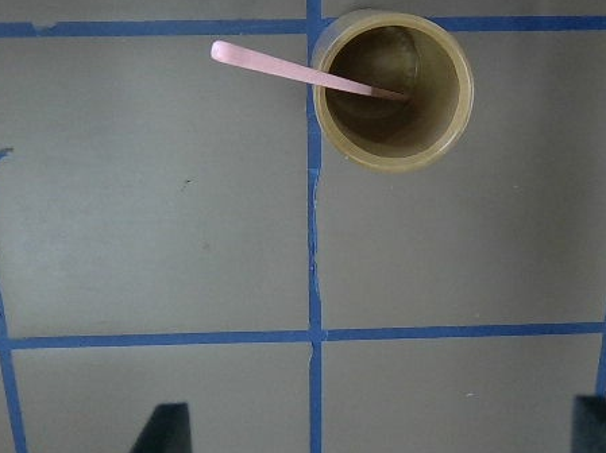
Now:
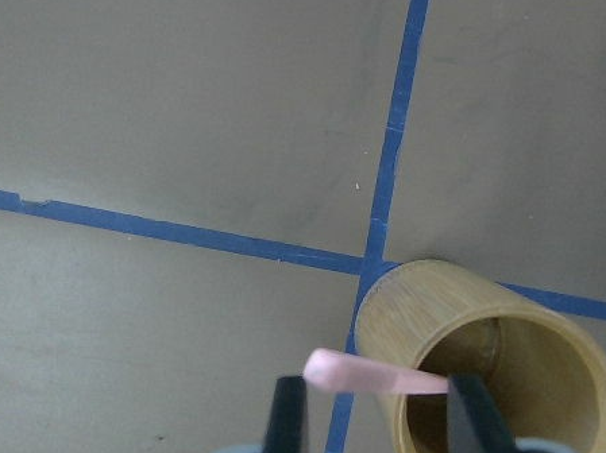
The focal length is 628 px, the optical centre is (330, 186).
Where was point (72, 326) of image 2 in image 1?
[102, 114]
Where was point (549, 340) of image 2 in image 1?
[433, 44]
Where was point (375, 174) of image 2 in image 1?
out of view
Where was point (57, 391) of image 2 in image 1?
[105, 162]
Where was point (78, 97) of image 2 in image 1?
out of view
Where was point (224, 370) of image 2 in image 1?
[221, 124]
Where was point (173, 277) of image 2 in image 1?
[165, 62]
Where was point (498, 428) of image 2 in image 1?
on the gripper
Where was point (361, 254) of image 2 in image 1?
[303, 16]
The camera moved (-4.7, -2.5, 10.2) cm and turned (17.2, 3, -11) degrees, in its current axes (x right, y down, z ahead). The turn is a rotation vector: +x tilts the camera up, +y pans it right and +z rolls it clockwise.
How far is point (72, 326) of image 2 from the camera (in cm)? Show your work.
Same point in image 1: (102, 114)
Lens distortion: small
With the camera's turn undone = (102, 114) rotated by (-17.2, -3, 11) degrees = (64, 257)
Shift in y = 257 − 326 = -69 px
Pixels from centre = 257 − 186 = 71 px
Depth = (focal length × move down − pixels from centre × move ahead) ÷ shift = (628 × (-2.5) − 71 × 10.2) ÷ (-69) = (-1570 − 724.2) ÷ (-69) = -2294.2 ÷ (-69) = 33.2 cm
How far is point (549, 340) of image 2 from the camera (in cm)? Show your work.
Same point in image 1: (433, 44)
Lens distortion: small
With the camera's turn undone = (433, 44) rotated by (-17.2, -3, 11) degrees = (405, 253)
Shift in x = 405 − 549 = -144 px
Pixels from centre = 405 − 330 = 75 px
Depth = (focal length × move right − pixels from centre × move ahead) ÷ shift = (628 × (-4.7) − 75 × 10.2) ÷ (-144) = (-2951.6 − 765) ÷ (-144) = -3716.6 ÷ (-144) = 25.8 cm
